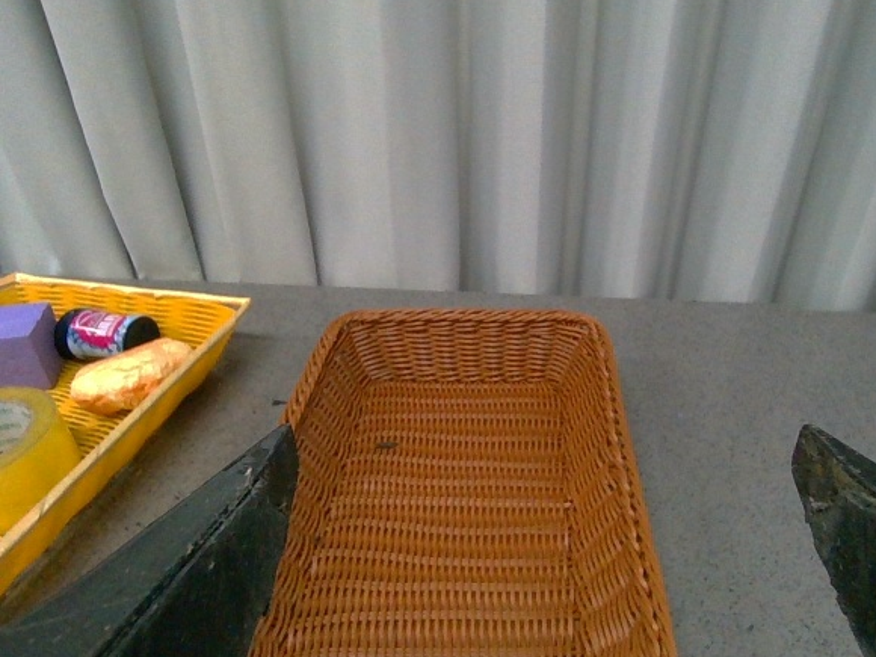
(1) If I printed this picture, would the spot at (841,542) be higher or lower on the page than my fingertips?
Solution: In the picture, the spot at (841,542) appears lower than the fingertips.
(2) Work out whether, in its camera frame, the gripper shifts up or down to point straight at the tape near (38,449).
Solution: Down, in the camera frame.
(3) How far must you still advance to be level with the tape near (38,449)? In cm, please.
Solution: Looks like 21.1 centimeters.
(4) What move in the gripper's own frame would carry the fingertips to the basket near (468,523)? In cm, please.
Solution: 1.9 centimeters to the left, 26.1 centimeters down and 20.2 centimeters forward in the hand's frame.
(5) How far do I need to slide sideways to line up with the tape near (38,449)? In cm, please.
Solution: For the tape near (38,449): 29.8 centimeters to the left.
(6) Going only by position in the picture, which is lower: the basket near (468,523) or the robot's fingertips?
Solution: In the picture, the basket near (468,523) appears lower than the robot's fingertips.
